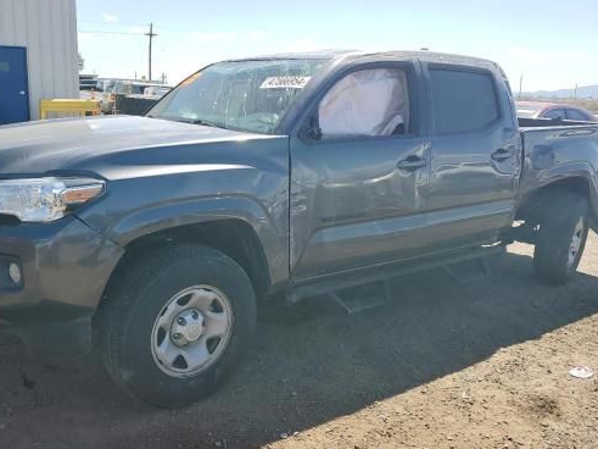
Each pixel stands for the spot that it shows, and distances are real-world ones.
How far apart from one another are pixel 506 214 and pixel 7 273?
3815 millimetres

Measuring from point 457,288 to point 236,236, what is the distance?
284 centimetres

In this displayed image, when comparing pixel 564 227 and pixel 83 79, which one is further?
pixel 83 79

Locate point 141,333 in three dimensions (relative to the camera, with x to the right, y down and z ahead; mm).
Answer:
(-782, 542, 2961)

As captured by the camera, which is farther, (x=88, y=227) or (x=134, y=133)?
(x=134, y=133)

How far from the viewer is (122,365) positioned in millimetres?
2939

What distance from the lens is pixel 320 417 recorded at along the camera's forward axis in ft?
10.7

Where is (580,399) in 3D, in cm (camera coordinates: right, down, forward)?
(168, 104, 366)

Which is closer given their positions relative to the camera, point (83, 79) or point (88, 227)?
point (88, 227)

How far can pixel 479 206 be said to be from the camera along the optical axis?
4725 mm

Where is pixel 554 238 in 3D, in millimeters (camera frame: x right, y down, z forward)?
(2323, 128, 5560)

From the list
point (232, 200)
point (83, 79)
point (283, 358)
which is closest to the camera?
point (232, 200)

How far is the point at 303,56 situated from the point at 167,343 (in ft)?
7.13

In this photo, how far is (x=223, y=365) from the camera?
3362mm

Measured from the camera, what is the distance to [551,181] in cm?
533

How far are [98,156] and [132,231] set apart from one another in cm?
40

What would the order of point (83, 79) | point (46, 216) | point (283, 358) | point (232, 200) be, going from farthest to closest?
point (83, 79) > point (283, 358) > point (232, 200) > point (46, 216)

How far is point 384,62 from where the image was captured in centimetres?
409

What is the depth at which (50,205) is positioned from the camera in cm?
269

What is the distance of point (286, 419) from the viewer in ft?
10.6

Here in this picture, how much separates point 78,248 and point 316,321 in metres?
2.25

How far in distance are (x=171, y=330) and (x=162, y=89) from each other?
21.5m

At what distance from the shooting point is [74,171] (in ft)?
9.06
